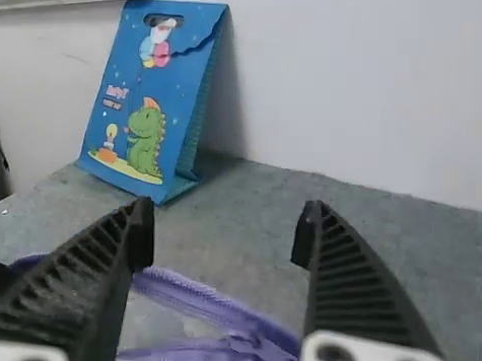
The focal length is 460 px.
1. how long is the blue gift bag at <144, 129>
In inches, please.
I'd put the blue gift bag at <144, 129> at 9.6 inches.
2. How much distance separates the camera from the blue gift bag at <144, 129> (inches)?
Its depth is about 22.8 inches.
